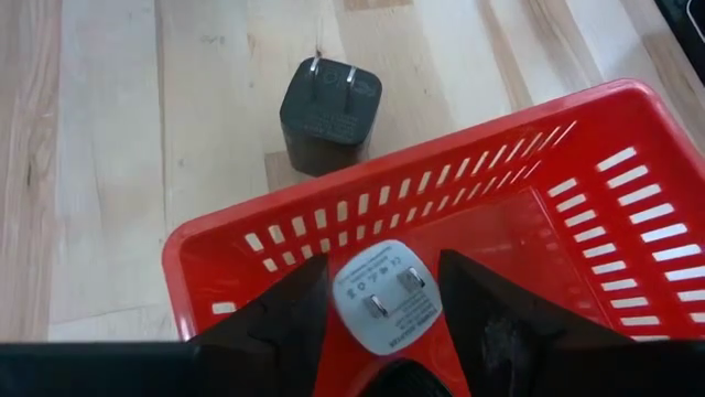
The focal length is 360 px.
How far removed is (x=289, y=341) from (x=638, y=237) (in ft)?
0.418

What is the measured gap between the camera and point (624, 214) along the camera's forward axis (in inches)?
4.98

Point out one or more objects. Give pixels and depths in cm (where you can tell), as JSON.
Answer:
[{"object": "black plug charger", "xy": [327, 116], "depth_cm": 12.3}, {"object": "white-grey plug charger", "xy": [384, 289]}, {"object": "red tray", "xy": [617, 210], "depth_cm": 12.9}]

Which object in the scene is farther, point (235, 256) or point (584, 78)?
point (584, 78)

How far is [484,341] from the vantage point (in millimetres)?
77

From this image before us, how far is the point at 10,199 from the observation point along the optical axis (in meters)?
0.145

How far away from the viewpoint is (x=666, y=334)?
0.413 feet

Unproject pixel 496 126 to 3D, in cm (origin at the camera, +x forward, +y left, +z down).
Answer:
(10.5, -4.2, -2.2)

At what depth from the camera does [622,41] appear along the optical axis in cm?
19.4

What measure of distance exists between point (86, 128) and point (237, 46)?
0.255ft

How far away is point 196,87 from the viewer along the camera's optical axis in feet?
0.548

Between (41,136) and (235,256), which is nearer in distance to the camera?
(235,256)

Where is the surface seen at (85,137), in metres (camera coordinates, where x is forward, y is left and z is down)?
(0.156, 0.119, -0.029)

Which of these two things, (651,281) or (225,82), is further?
(225,82)

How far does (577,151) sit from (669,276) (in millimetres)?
53

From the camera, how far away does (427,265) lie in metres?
0.147

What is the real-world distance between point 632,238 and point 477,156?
0.068m

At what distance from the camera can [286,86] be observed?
17.1cm
